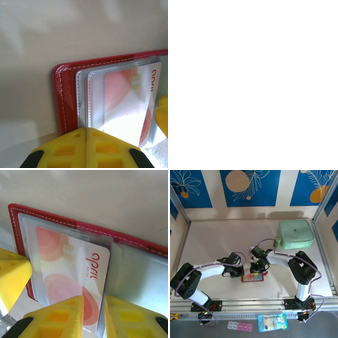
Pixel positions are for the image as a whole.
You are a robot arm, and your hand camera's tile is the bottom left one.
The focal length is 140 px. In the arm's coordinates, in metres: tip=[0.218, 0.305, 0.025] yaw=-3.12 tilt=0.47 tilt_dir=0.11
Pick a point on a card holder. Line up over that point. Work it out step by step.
Card holder: pixel (86, 229)
Going straight down, the gripper lands at: (98, 296)
Error right in the image ~ -0.011 m
Error up in the image ~ 0.046 m
Image right, in the arm's axes = (cos(yaw), sin(yaw)) = (cos(-3.12), sin(-3.12)) = (-1.000, -0.022)
Image up, in the arm's axes = (-sin(yaw), cos(yaw)) = (0.022, -1.000)
Move = error right * image right + error up * image up = -0.011 * (-1.000, -0.022) + 0.046 * (0.022, -1.000) = (0.012, -0.046) m
Target = tip + move = (0.218, 0.305) + (0.012, -0.046) = (0.230, 0.259) m
Length of the move = sqrt(0.012**2 + (-0.046)**2) = 0.048 m
Lined up already (within 0.02 m)? 0.048 >= 0.02, so no
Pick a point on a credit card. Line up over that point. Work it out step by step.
Credit card: pixel (75, 270)
Going straight down, the gripper lands at: (98, 296)
Error right in the image ~ -0.019 m
Error up in the image ~ 0.015 m
Image right, in the arm's axes = (cos(yaw), sin(yaw)) = (cos(-3.12), sin(-3.12)) = (-1.000, -0.022)
Image up, in the arm's axes = (-sin(yaw), cos(yaw)) = (0.022, -1.000)
Move = error right * image right + error up * image up = -0.019 * (-1.000, -0.022) + 0.015 * (0.022, -1.000) = (0.019, -0.015) m
Target = tip + move = (0.218, 0.305) + (0.019, -0.015) = (0.237, 0.290) m
Length of the move = sqrt(0.019**2 + (-0.015)**2) = 0.024 m
Lined up already (within 0.02 m)? 0.024 >= 0.02, so no
